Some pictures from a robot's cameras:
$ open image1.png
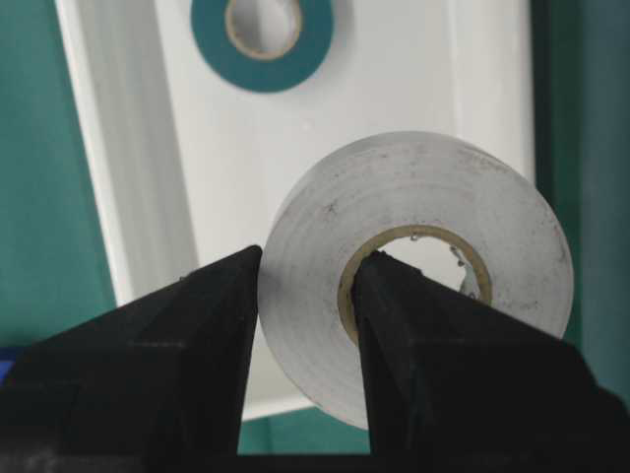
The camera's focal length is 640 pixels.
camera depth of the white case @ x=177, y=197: 0.346 m
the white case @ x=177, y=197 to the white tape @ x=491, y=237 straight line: 0.236 m
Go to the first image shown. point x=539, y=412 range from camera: 0.079 m
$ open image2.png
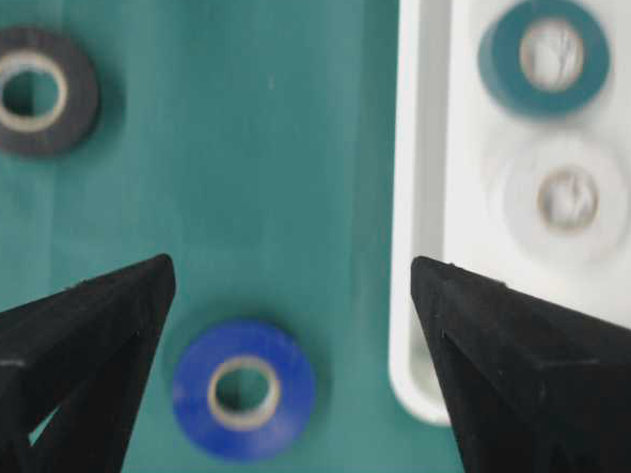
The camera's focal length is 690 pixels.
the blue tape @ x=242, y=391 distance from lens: 0.371 m
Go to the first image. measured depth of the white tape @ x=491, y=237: 0.139 m
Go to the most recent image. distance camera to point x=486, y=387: 0.127 m
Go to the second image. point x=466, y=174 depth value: 0.396 m
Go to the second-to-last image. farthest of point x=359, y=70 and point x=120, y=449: point x=359, y=70
